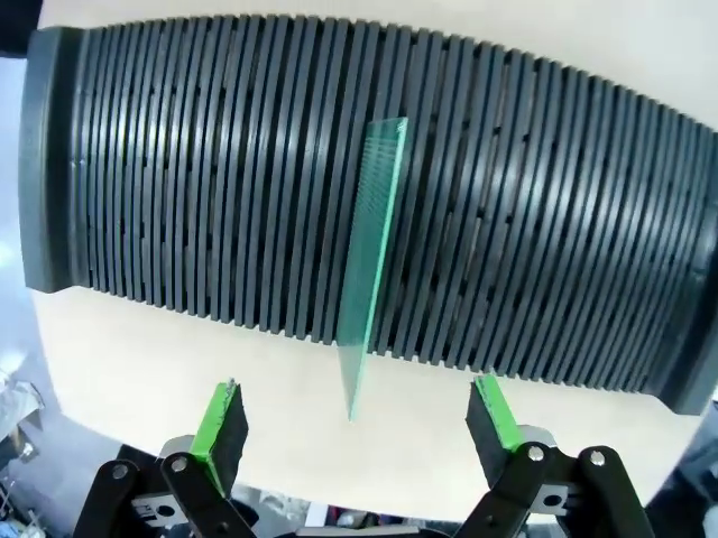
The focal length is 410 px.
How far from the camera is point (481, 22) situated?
18.7cm

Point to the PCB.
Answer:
(370,270)

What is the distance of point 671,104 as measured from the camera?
186 millimetres

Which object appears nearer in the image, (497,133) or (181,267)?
(497,133)

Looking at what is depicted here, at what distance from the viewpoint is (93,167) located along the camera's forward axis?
21.0 cm

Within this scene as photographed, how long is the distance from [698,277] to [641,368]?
70mm

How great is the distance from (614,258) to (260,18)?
23.4 centimetres

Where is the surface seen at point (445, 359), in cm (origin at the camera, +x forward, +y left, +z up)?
(22.7, -5.0, -4.8)

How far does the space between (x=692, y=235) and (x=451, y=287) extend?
0.514 ft

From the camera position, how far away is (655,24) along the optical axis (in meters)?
0.170

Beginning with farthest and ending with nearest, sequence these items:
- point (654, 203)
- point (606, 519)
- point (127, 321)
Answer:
point (127, 321) → point (654, 203) → point (606, 519)

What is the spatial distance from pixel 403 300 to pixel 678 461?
0.319m

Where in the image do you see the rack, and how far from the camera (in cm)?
(539, 225), 20.0 cm

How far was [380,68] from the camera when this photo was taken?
0.608 feet

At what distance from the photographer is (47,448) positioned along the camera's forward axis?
1423mm

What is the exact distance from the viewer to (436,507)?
0.284 metres

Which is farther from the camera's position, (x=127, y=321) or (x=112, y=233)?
(x=127, y=321)

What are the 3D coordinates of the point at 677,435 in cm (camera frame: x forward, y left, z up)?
(25.4, -27.6, -13.9)

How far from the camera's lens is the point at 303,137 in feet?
0.656
